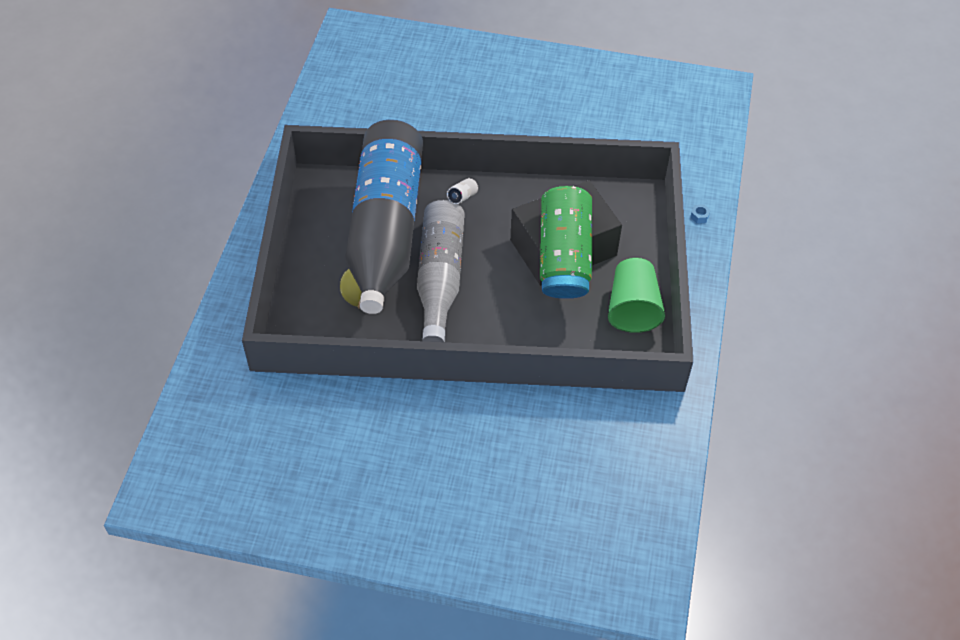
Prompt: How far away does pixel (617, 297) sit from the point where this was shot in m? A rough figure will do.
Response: around 1.7 meters

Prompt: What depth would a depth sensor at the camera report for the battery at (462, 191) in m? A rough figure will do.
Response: around 1.8 meters

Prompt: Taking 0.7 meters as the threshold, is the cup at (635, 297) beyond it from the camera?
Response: yes

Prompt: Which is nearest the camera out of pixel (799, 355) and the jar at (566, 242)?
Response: the jar at (566, 242)

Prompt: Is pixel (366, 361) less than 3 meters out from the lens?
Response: yes

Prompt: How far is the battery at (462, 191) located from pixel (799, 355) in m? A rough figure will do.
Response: around 1.0 meters

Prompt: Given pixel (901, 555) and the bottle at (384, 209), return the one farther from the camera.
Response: pixel (901, 555)

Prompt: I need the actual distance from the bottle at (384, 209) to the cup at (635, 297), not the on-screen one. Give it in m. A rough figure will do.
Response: around 0.4 meters

